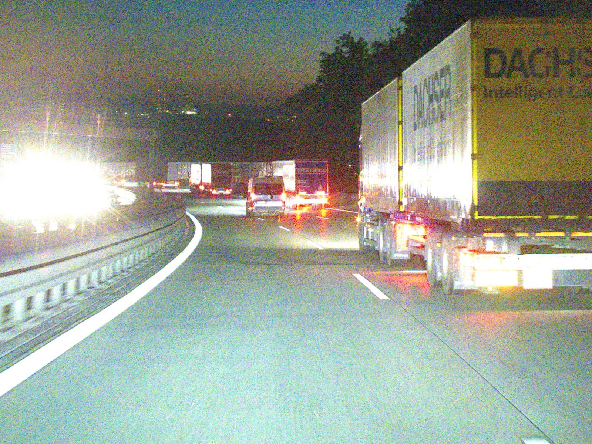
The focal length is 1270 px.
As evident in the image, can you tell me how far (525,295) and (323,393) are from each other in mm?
10378

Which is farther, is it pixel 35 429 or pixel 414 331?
pixel 414 331

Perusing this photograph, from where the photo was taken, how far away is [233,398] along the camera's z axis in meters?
9.81

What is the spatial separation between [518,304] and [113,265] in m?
6.89

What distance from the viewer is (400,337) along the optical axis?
14.1m

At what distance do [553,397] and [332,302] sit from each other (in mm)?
9328

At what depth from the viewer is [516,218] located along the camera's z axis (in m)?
16.0

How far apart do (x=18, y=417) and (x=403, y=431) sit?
2711 millimetres

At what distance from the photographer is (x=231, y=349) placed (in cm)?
1301

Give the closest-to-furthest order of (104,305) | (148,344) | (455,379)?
(455,379), (148,344), (104,305)

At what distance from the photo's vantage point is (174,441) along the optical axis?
8025 millimetres

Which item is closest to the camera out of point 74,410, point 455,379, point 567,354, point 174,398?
point 74,410

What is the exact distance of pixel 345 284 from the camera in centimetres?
2276

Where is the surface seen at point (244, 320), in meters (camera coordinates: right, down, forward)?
(-0.66, 1.25, 16.23)

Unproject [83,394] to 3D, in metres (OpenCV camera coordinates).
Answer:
(-1.66, 1.35, 9.96)

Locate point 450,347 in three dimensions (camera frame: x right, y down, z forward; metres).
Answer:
(1.60, 1.29, 13.07)

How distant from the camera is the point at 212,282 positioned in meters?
23.4

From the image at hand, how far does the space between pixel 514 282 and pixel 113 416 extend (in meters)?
8.30

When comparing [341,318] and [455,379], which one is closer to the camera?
[455,379]

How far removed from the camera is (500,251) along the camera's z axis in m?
18.4

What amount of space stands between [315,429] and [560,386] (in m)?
2.82

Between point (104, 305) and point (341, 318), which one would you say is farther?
point (104, 305)

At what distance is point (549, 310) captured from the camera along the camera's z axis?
690 inches
